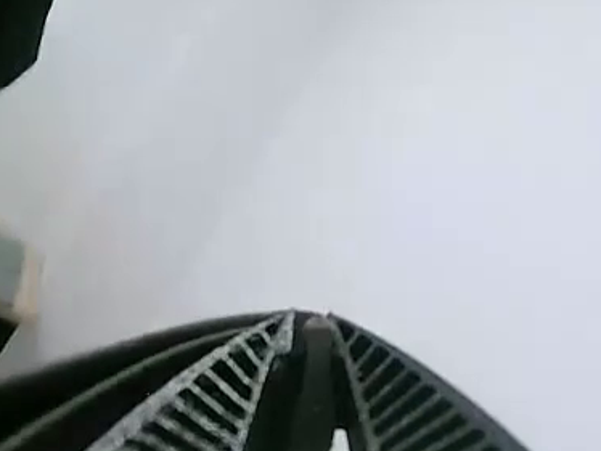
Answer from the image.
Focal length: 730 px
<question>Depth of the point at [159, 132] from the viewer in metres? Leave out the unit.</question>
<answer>1.39</answer>
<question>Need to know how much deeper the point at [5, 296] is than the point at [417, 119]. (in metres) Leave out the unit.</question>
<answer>0.40</answer>
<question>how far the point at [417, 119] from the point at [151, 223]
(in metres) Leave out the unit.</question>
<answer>0.59</answer>
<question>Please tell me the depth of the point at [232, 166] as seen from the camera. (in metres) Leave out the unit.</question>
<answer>1.30</answer>
